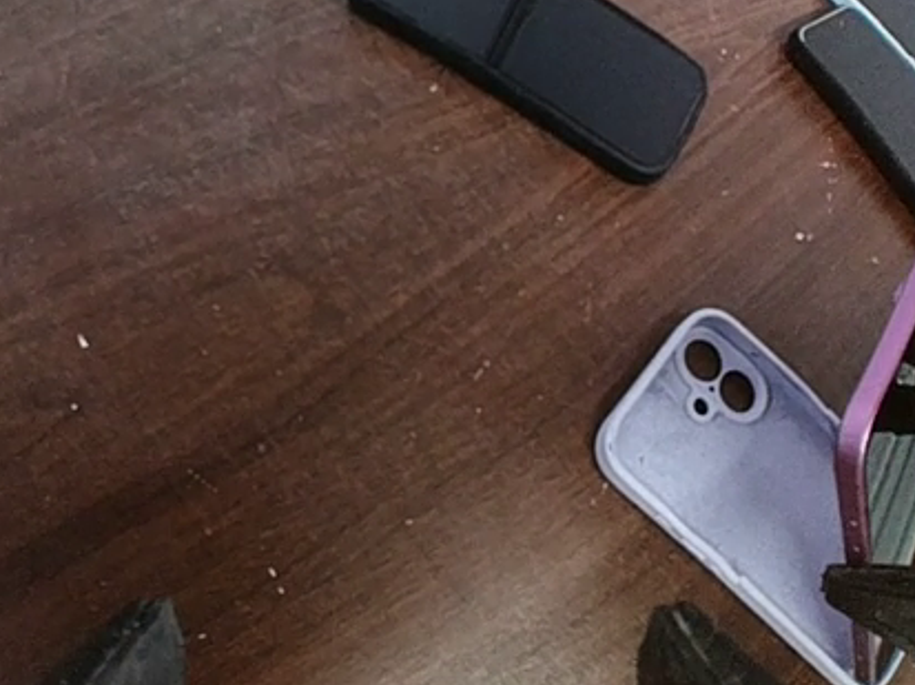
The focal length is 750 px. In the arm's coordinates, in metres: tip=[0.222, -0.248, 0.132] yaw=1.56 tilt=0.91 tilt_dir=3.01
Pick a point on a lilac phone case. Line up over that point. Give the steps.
Lilac phone case: pixel (736, 486)
Spot straight below the gripper: (343, 630)
Gap right in the image: about 0.135 m
Gap up in the image: about 0.043 m
Image right, in the arm's axes = (cos(yaw), sin(yaw)) = (cos(1.56), sin(1.56)) = (0.011, 1.000)
Image up, in the arm's axes = (-sin(yaw), cos(yaw)) = (-1.000, 0.011)
Move = gap right * image right + gap up * image up = 0.135 * (0.011, 1.000) + 0.043 * (-1.000, 0.011) = (-0.042, 0.135) m
Target = tip + move = (0.222, -0.248) + (-0.042, 0.135) = (0.180, -0.113) m
Distance to move = sqrt((-0.042)^2 + 0.135^2) = 0.141 m
Lined up before moving (within 0.02 m)? 0.141 >= 0.02, so no
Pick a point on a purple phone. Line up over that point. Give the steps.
Purple phone: pixel (896, 475)
Spot straight below the gripper: (343, 630)
Gap right in the image: about 0.134 m
Gap up in the image: about 0.029 m
Image right, in the arm's axes = (cos(yaw), sin(yaw)) = (cos(1.56), sin(1.56)) = (0.011, 1.000)
Image up, in the arm's axes = (-sin(yaw), cos(yaw)) = (-1.000, 0.011)
Move = gap right * image right + gap up * image up = 0.134 * (0.011, 1.000) + 0.029 * (-1.000, 0.011) = (-0.028, 0.134) m
Target = tip + move = (0.222, -0.248) + (-0.028, 0.134) = (0.194, -0.114) m
Distance to move = sqrt((-0.028)^2 + 0.134^2) = 0.137 m
Lined up before moving (within 0.02 m)? 0.137 >= 0.02, so no
